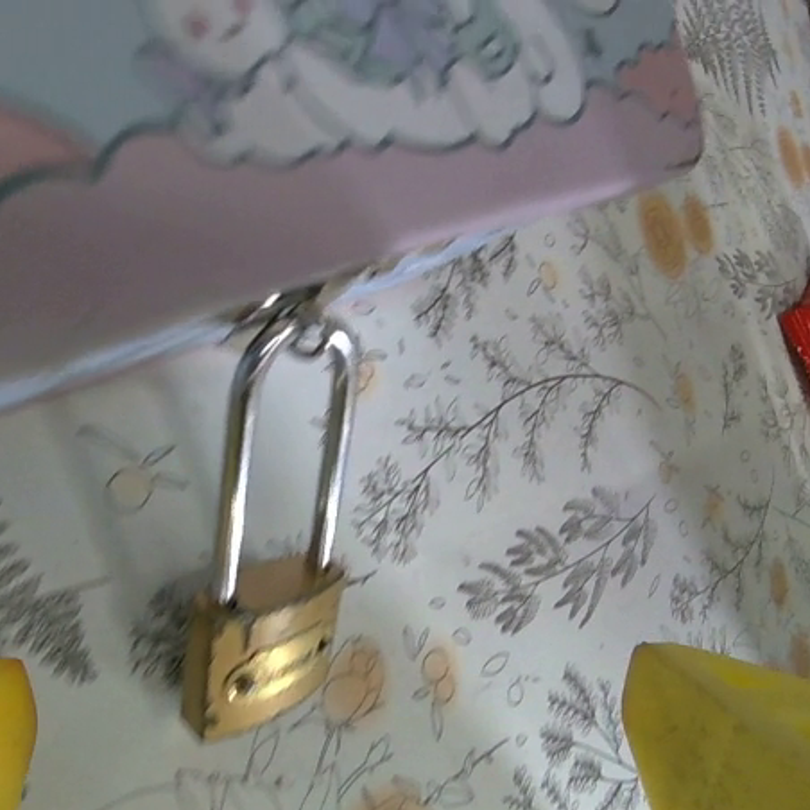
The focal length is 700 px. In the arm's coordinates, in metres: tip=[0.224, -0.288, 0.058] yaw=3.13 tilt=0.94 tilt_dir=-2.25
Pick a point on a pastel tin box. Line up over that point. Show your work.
Pastel tin box: at (94, 215)
Where the gripper would land: (222, 673)
Offset right in the picture ≈ -0.048 m
Offset up in the picture ≈ 0.037 m
Picture right, in the arm's axes = (cos(yaw), sin(yaw)) = (cos(3.13), sin(3.13)) = (-1.000, 0.012)
Picture up, in the arm's axes = (-sin(yaw), cos(yaw)) = (-0.012, -1.000)
Move = offset right * picture right + offset up * picture up = -0.048 * (-1.000, 0.012) + 0.037 * (-0.012, -1.000) = (0.048, -0.038) m
Goal = tip + move = (0.224, -0.288) + (0.048, -0.038) = (0.272, -0.326) m
Distance to move = sqrt(0.048^2 + (-0.038)^2) = 0.061 m
Already lined up (within 0.02 m)? 0.061 >= 0.02, so no
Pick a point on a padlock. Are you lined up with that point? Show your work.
Padlock: at (260, 646)
Where the gripper would land: (222, 673)
Offset right in the picture ≈ 0.005 m
Offset up in the picture ≈ 0.004 m
Picture right, in the arm's axes = (cos(yaw), sin(yaw)) = (cos(3.13), sin(3.13)) = (-1.000, 0.012)
Picture up, in the arm's axes = (-sin(yaw), cos(yaw)) = (-0.012, -1.000)
Move = offset right * picture right + offset up * picture up = 0.005 * (-1.000, 0.012) + 0.004 * (-0.012, -1.000) = (-0.005, -0.004) m
Goal = tip + move = (0.224, -0.288) + (-0.005, -0.004) = (0.219, -0.292) m
Distance to move = sqrt((-0.005)^2 + (-0.004)^2) = 0.006 m
Lined up (within 0.02 m)? 0.006 < 0.02, so yes
